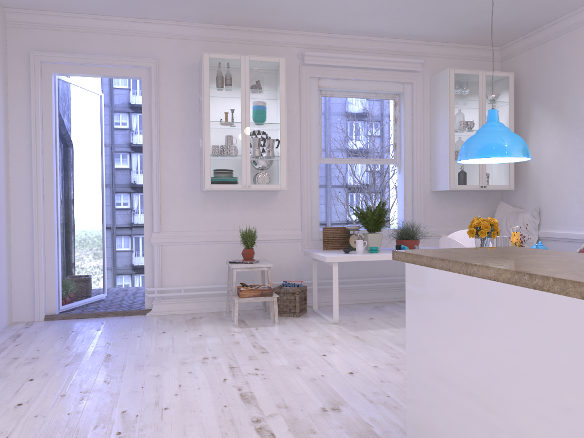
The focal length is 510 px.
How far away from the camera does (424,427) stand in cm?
209

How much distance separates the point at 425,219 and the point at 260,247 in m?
1.96

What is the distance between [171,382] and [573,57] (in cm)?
476

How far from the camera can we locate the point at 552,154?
5264 millimetres

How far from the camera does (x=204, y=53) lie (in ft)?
15.7

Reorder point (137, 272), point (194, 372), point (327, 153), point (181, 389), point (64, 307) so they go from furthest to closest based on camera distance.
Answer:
point (137, 272), point (327, 153), point (64, 307), point (194, 372), point (181, 389)

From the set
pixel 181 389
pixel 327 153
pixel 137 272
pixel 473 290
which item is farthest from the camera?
pixel 137 272

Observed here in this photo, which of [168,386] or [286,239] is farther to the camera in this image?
[286,239]

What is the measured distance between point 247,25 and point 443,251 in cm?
379

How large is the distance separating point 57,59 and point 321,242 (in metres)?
3.19

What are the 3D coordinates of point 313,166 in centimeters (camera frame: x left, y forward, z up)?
(-23, 553, 57)

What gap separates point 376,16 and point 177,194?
8.70 feet

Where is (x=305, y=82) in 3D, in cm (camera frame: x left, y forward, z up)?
(-14, 545, 147)

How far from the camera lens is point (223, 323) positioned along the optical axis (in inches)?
184

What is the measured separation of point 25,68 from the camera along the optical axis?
188 inches

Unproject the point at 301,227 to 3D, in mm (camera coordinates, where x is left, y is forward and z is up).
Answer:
(-108, 5451, -95)

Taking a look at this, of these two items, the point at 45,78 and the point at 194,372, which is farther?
the point at 45,78

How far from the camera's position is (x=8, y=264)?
4693 millimetres

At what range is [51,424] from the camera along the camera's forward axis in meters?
2.48

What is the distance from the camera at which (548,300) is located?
1404 mm

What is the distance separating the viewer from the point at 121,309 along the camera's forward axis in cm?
534

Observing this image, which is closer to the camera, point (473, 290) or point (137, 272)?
point (473, 290)

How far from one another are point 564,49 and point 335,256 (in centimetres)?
318
